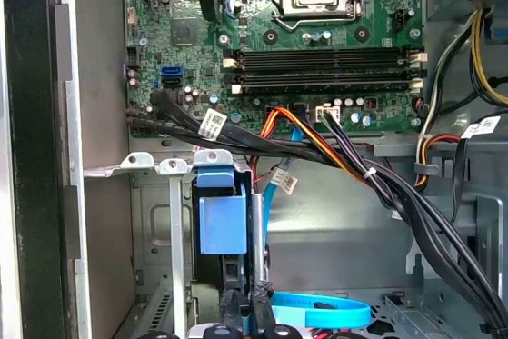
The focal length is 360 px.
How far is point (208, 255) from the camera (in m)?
0.167
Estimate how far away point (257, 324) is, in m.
0.123
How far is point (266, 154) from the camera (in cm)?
24.3
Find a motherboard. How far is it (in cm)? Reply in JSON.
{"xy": [243, 28], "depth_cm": 29.5}
